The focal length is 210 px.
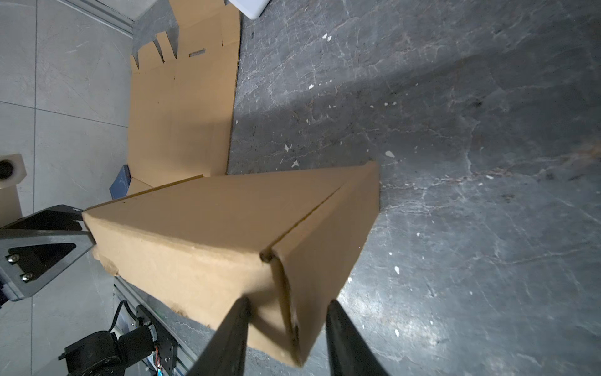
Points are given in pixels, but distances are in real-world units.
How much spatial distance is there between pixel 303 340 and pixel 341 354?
0.086 feet

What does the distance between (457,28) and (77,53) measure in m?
0.859

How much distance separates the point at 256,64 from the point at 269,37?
0.123 ft

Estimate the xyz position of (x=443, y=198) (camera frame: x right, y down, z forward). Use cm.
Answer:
(13.5, 0.8, 18.2)

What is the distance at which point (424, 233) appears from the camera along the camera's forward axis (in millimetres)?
189

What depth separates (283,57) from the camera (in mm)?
283

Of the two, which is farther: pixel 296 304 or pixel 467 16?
pixel 467 16

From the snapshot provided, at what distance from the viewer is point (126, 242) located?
161 mm

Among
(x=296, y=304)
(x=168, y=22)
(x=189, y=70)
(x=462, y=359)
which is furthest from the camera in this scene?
(x=168, y=22)

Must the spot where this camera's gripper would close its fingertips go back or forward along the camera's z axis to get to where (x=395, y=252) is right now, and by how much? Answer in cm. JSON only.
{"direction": "forward", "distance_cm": 11.0}

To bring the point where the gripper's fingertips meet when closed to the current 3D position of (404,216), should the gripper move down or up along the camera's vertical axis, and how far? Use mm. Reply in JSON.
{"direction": "up", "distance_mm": 26}

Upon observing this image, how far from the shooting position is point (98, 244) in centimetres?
22.6

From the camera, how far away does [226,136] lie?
35.3 cm

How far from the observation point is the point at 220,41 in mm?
361

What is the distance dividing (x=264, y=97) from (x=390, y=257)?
0.248m

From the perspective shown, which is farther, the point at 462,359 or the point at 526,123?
the point at 462,359

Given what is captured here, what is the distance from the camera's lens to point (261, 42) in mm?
307

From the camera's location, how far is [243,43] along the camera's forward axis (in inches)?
12.97

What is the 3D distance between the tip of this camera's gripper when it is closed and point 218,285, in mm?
33

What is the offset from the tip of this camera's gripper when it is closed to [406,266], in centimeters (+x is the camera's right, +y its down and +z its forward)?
(11.3, 1.9, 10.4)

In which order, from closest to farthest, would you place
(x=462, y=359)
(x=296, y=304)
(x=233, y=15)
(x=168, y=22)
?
(x=296, y=304) < (x=462, y=359) < (x=233, y=15) < (x=168, y=22)

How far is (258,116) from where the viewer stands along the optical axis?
31.0cm

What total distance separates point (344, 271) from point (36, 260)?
31.1 cm

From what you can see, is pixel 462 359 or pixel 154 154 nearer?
pixel 462 359

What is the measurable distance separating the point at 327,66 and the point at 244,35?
0.167 metres

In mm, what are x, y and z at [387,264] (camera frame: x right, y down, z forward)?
(100, 70, 208)

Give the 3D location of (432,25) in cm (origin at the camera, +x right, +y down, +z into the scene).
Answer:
(12.9, -13.5, 18.7)
